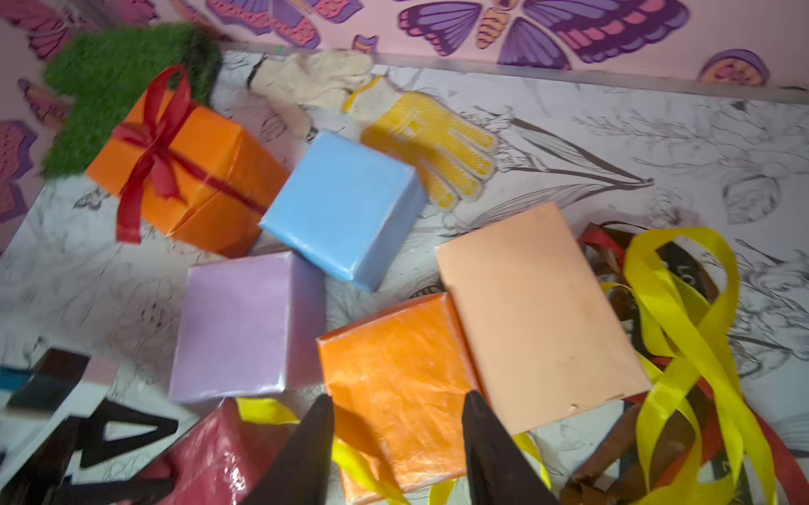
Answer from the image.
**Question:** How far is it from the fingertips to the lilac paper-wrapped box at (254, 309)? (in cm) Just the number.
**Answer:** 24.6

**Question:** How far are the gripper fingertips from the yellow satin ribbon at (684, 325)? (in cm) Just the number.
**Answer:** 28.4

**Question:** Is the orange box at (400, 379) less than 37 cm from the gripper's fingertips?
**Answer:** yes

